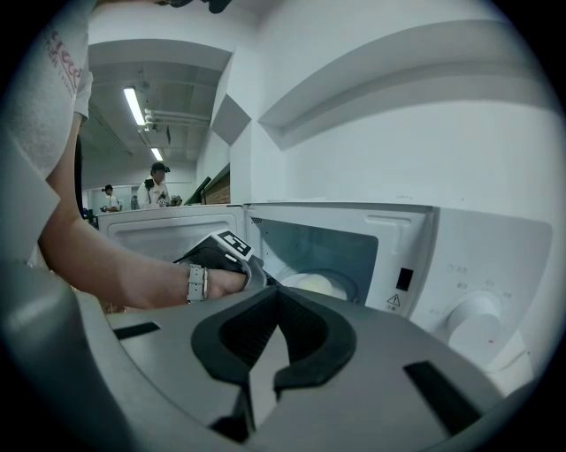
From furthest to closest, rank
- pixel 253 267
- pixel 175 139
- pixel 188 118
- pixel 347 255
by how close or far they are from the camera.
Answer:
pixel 175 139 > pixel 188 118 > pixel 347 255 > pixel 253 267

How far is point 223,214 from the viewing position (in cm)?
29.8

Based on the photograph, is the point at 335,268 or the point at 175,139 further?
the point at 175,139

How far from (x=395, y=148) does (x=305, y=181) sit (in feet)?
1.314

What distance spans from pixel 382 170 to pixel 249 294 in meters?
0.489

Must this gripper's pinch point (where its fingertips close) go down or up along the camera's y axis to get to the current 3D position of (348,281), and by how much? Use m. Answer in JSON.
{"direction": "down", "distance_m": 0.110}

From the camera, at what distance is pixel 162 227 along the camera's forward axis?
8.95 inches

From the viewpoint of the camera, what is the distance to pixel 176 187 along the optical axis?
157.73 inches

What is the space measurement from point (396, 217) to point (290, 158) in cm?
69.4

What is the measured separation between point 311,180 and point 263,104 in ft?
1.592

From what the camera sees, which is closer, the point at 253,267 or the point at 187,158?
the point at 253,267

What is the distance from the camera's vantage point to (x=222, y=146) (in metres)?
1.420

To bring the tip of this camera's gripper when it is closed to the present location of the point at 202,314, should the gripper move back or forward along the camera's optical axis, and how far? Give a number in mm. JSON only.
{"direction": "back", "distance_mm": 46}

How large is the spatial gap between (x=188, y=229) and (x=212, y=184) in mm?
2333

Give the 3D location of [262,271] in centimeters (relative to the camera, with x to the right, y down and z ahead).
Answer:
(-2.7, 7.1, 18.2)

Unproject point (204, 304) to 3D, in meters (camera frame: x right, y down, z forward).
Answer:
(-0.050, 0.054, 0.072)

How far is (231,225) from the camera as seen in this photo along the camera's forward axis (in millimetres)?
312

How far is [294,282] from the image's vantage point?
0.301m

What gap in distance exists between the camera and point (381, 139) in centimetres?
33.4

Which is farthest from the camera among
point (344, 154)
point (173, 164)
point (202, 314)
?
point (173, 164)

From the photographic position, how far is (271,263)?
1.316 ft

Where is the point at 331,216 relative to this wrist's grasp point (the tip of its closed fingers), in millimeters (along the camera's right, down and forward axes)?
(66, -59, 46)

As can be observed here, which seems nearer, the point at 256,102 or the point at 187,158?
the point at 256,102

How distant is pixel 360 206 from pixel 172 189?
5616mm

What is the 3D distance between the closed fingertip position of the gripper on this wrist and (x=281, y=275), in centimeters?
27.8

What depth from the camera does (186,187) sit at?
419.6cm

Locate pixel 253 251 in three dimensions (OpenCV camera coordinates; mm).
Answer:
(-47, 50, 220)
